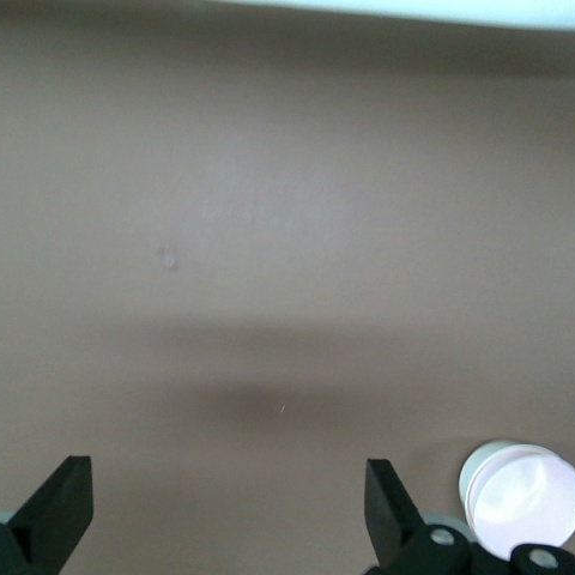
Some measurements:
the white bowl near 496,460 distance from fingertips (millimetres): 437
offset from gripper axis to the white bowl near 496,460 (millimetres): right by 263, then down by 146
